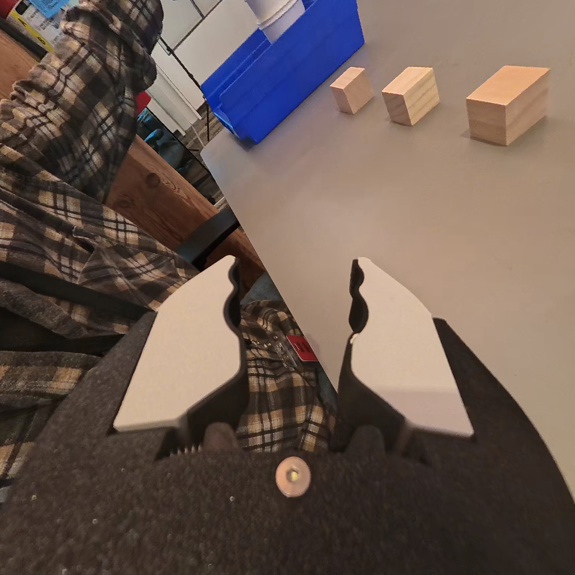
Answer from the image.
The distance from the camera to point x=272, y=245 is 0.350 meters.
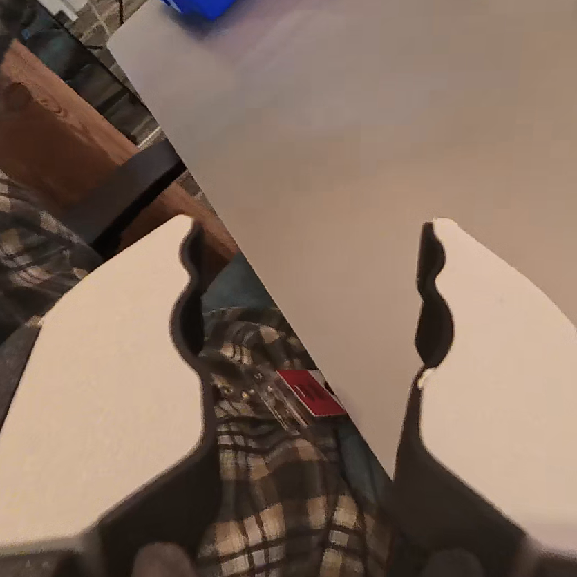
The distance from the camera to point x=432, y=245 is 0.120 meters.
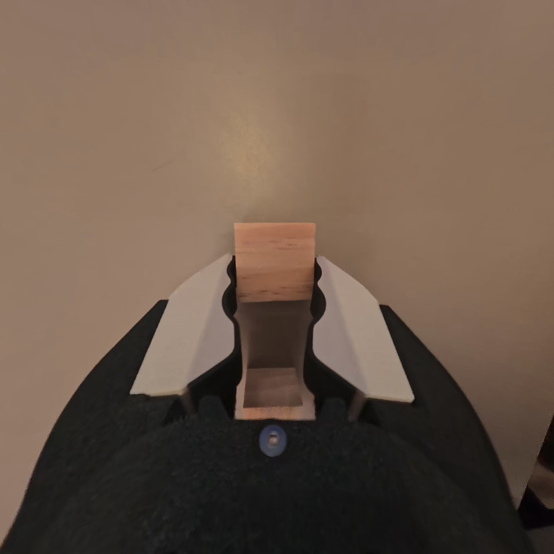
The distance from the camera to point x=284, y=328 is 0.178 meters.
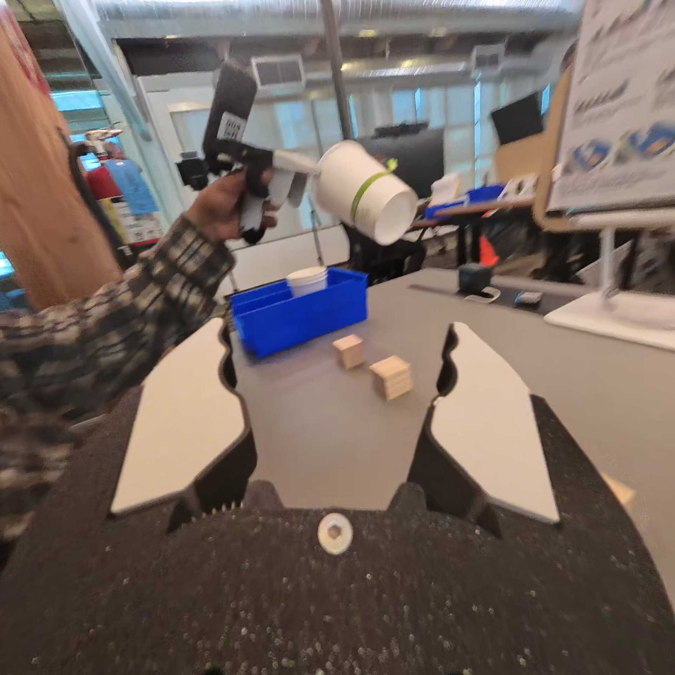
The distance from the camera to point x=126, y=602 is 0.041 meters.
